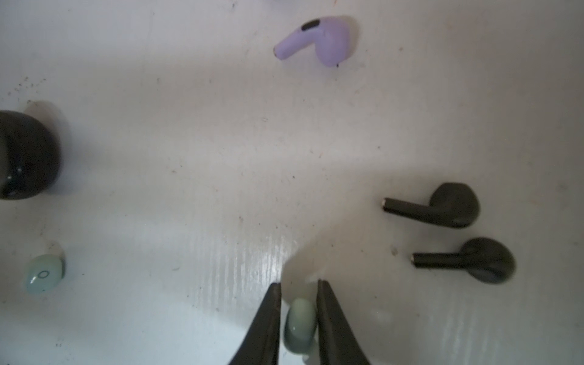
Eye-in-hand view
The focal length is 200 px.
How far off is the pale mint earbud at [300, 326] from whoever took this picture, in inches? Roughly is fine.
approximately 3 inches

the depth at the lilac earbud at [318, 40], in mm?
approximately 82 millimeters

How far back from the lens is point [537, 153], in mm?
approximately 77 millimeters

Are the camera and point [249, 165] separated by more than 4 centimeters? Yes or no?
yes

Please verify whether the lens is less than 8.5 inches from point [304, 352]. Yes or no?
yes

